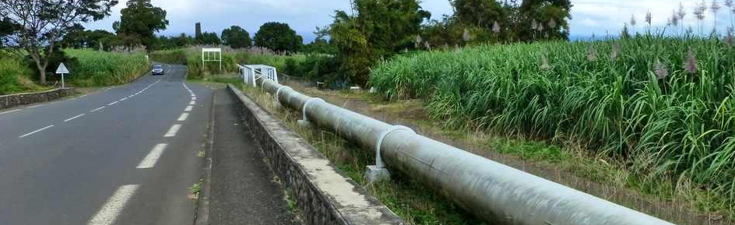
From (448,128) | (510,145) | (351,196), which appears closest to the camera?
(351,196)

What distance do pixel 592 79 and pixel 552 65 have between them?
151cm

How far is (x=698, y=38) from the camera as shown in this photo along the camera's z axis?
6901 mm

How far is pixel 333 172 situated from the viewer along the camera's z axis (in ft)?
16.2

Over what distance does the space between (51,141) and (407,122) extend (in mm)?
6907

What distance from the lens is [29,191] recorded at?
670 centimetres

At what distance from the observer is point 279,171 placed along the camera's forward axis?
6.57 metres

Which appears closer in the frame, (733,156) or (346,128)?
(733,156)

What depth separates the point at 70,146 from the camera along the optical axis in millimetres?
10523

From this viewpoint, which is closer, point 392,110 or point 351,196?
point 351,196

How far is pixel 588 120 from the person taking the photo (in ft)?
20.9

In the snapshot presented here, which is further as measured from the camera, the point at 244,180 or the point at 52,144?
the point at 52,144

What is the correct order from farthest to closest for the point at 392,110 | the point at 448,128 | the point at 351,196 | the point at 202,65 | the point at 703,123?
the point at 202,65 → the point at 392,110 → the point at 448,128 → the point at 703,123 → the point at 351,196

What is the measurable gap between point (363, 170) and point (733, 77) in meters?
3.59

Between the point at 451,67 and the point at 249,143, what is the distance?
13.7 ft

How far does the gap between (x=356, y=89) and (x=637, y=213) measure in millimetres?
19156

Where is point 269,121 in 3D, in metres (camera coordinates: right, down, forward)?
(-1.55, 0.14, 9.35)

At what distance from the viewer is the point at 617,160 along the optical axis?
230 inches

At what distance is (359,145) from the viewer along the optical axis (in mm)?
5782

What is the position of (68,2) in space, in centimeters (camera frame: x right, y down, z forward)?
(-2254, -829, 4452)

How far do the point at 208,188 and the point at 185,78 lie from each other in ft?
170

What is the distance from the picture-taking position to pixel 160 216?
18.2ft

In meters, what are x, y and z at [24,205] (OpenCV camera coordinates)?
(-3.53, 0.95, 6.07)
